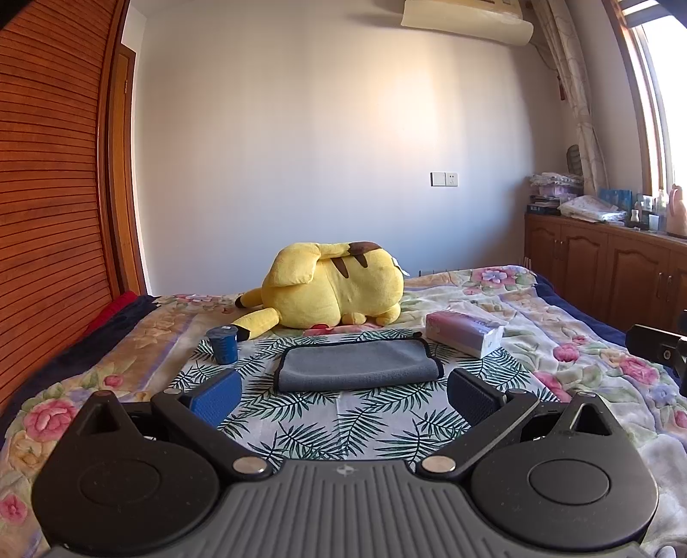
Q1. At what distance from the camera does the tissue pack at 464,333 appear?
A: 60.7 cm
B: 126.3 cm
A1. A

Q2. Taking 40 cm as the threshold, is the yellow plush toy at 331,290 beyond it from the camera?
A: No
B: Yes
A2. B

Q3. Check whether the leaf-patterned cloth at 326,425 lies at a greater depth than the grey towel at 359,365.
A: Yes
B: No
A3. B

